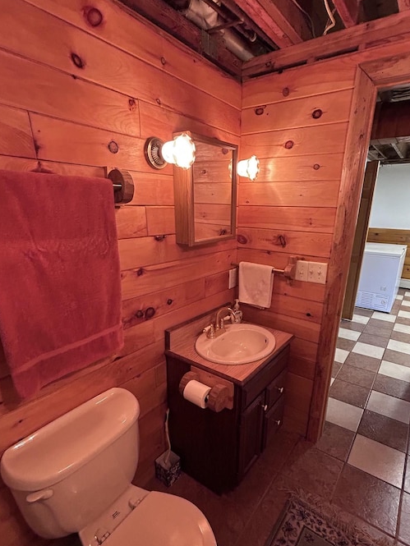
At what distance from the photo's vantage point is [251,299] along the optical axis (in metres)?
1.83

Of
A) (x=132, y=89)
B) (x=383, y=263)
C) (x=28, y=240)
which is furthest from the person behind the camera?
(x=383, y=263)

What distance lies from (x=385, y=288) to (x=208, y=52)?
3.71 m

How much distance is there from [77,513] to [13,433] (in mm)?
357

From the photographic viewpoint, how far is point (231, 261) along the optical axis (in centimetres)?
186

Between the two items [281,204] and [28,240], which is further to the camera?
[281,204]

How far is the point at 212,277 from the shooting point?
1725 mm

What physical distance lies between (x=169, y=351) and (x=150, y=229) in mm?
620

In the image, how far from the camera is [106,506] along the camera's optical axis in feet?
3.44

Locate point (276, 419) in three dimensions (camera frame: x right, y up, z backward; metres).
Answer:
(0.44, -0.90, -1.64)

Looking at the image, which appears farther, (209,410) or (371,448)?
(371,448)

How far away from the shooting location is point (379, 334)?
3.24m

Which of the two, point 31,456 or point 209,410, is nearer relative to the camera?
point 31,456

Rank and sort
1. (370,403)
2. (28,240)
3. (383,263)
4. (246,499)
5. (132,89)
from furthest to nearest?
(383,263) → (370,403) → (246,499) → (132,89) → (28,240)

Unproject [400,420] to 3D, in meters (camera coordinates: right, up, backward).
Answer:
(1.47, -1.11, -1.94)

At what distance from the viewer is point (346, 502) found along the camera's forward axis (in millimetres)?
1381

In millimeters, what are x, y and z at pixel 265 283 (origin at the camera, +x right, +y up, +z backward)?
(383, -74, -1743)

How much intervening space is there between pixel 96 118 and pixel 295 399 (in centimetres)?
185

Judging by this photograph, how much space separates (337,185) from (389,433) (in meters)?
1.74

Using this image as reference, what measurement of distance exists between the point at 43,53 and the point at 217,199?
917mm

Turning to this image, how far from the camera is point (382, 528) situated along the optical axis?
1.25 meters

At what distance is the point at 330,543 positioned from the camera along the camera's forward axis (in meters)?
1.20

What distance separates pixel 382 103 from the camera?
225cm
